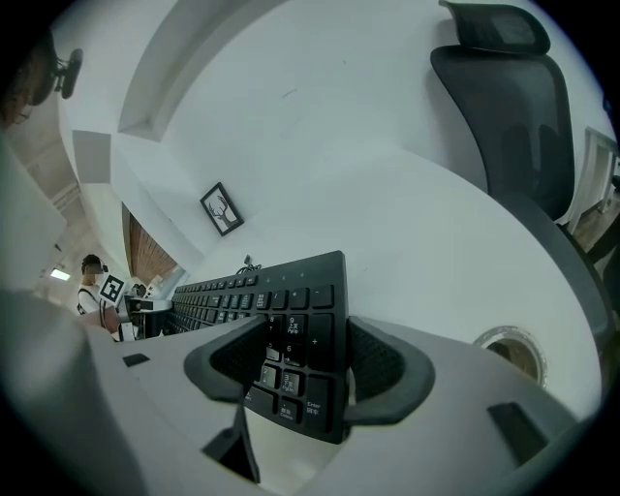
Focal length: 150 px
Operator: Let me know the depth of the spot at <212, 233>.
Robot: The depth is 0.612 meters.
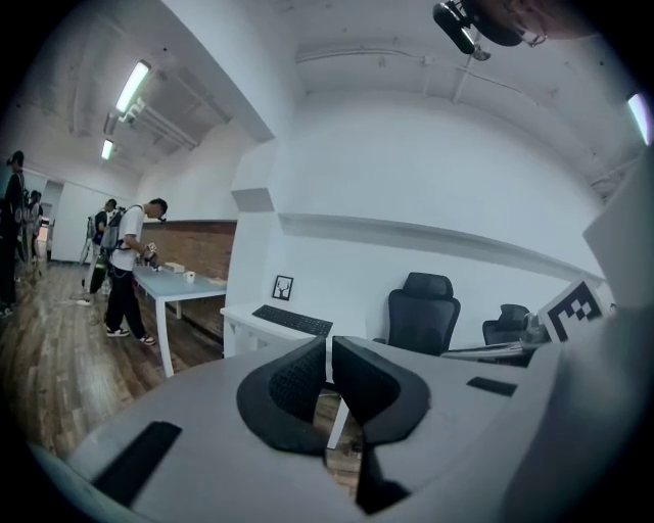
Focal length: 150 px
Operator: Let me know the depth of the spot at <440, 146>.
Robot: The depth is 0.985 meters.
